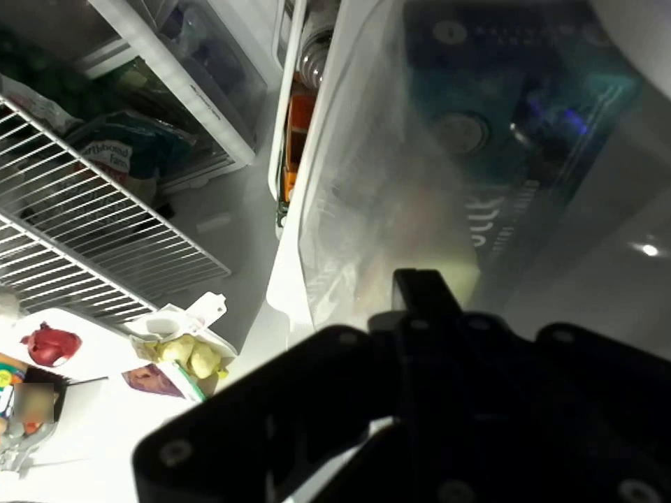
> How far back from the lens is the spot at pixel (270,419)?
Roughly 0.094 m.
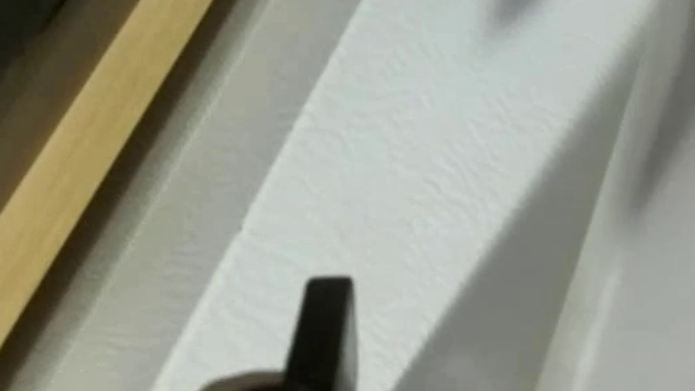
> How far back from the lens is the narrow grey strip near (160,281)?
Roughly 0.212 m.
